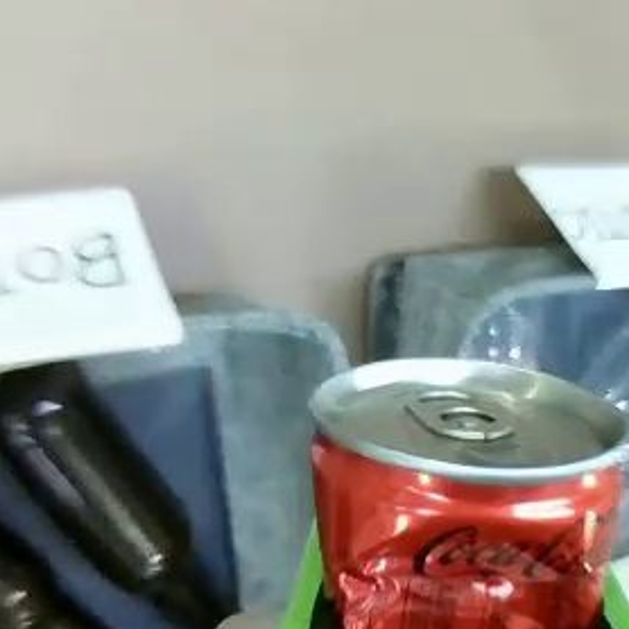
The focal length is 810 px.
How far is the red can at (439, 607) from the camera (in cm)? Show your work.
Actual span ≈ 4.3 cm
Opposite edges: (329, 607), (600, 607)
Span in the image = 600 - 329 = 271 px
Distance from the camera = focal length · actual span / span in the image = 810 · 4.3 / 271 = 12.9 cm
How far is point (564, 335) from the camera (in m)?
0.451
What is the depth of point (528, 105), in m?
0.428
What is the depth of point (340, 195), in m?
0.379
